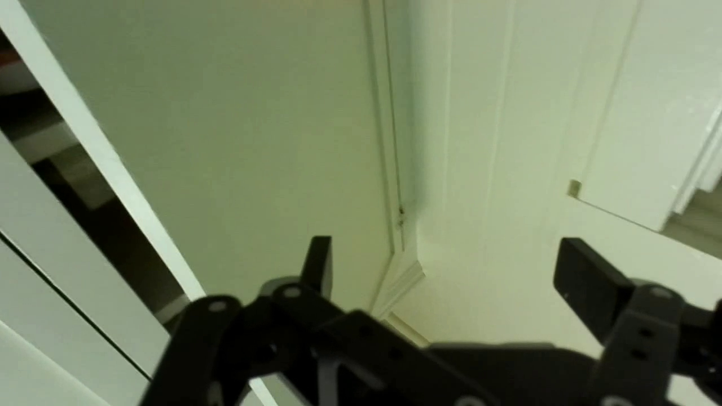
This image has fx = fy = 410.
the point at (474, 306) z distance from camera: 80 cm
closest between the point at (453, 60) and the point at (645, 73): the point at (645, 73)
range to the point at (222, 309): 10 cm
